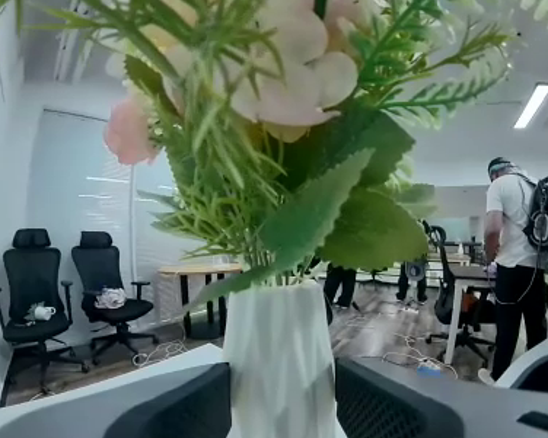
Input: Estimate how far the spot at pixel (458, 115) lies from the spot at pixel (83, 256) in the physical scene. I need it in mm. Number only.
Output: 6195
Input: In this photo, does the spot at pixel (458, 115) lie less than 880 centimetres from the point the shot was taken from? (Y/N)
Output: Y
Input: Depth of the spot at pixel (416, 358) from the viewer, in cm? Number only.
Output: 148.2
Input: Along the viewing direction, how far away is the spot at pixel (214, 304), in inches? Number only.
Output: 102.1
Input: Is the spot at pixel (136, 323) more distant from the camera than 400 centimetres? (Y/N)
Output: N
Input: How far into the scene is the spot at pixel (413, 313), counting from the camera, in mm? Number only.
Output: 2678
